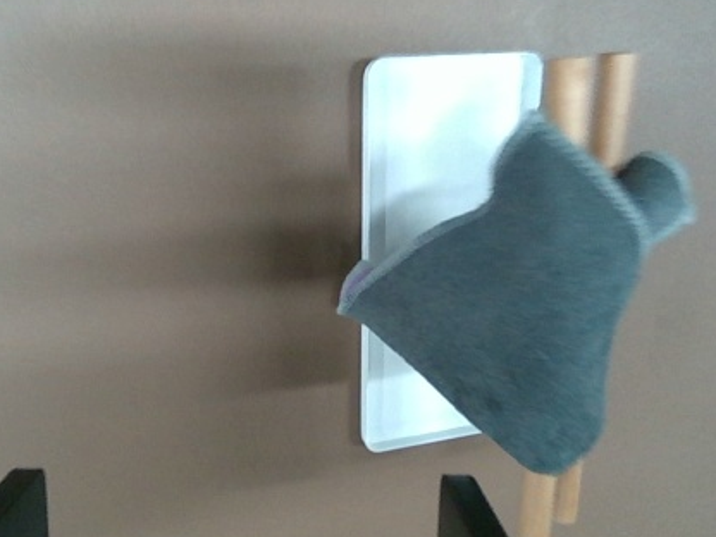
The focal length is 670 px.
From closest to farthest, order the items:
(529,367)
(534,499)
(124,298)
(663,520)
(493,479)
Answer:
(529,367) → (534,499) → (124,298) → (493,479) → (663,520)

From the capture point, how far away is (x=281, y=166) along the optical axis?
36.3 cm

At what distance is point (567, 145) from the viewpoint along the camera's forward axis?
26.2 centimetres

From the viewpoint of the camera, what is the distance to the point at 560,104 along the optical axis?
0.265 metres

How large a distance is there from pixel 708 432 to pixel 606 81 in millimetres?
358

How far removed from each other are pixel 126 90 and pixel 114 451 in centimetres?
20.5

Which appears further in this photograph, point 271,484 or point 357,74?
point 271,484

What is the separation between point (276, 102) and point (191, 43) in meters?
0.053

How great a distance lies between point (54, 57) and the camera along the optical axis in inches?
12.10

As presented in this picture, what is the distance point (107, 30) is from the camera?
312 millimetres

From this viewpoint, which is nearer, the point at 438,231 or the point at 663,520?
the point at 438,231

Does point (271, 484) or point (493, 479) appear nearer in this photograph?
point (271, 484)

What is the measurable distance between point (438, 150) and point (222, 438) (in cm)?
21.3

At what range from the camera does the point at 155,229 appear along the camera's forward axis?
0.349 m

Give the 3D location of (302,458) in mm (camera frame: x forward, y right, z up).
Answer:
(423, -36, -121)

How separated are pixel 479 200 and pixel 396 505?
0.697 feet

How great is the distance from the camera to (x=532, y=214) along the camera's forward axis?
273mm

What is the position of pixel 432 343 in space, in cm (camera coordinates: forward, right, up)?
(31.3, 3.4, -3.4)

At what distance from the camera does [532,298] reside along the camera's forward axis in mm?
284

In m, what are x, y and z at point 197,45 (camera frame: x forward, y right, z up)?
(0.330, -0.082, 0.113)

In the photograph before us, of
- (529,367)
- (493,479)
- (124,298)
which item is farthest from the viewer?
(493,479)

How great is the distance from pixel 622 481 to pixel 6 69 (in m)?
0.500

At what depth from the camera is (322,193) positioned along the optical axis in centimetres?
37.6
